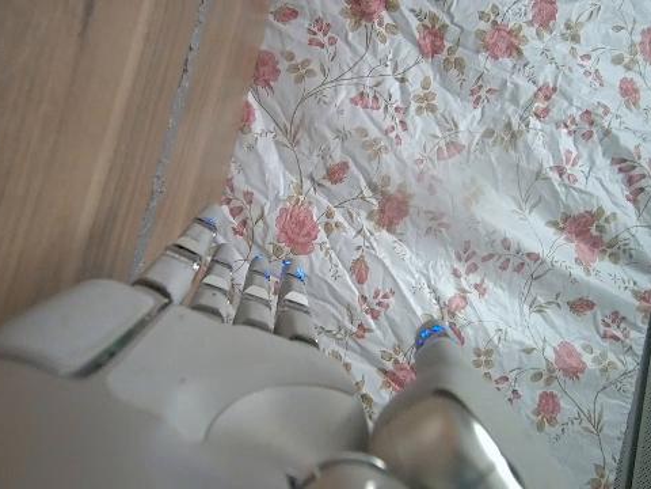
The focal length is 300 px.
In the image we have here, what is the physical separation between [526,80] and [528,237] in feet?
0.823

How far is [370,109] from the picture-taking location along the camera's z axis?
0.549 metres

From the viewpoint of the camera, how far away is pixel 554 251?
1.975ft

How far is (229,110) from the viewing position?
42.5 cm

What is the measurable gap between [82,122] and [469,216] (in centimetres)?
57.1

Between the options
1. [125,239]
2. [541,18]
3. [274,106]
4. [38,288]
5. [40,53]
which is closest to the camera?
[40,53]

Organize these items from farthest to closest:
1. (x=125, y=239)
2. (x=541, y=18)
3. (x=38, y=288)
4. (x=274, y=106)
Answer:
(x=541, y=18), (x=274, y=106), (x=125, y=239), (x=38, y=288)

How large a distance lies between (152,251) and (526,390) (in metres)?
0.646

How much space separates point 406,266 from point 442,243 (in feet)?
0.257

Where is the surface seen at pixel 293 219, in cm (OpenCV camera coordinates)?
(-5.8, -4.0, 52.4)

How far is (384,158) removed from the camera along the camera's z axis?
0.548 meters

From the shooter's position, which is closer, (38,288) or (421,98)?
(38,288)

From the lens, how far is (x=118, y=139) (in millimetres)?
176

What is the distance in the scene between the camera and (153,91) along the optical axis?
20.5 cm

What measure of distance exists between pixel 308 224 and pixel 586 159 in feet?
1.667

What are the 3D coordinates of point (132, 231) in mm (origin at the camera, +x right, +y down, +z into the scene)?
(-149, -9, 218)

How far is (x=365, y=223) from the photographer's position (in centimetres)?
55.5

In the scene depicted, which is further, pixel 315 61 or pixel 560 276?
pixel 560 276

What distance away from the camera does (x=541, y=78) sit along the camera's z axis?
0.586 m

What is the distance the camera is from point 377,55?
55.1 cm

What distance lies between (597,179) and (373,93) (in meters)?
0.427

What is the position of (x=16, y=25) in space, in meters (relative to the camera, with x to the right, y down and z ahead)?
(-0.112, -0.074, 0.101)

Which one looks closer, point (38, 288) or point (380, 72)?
point (38, 288)
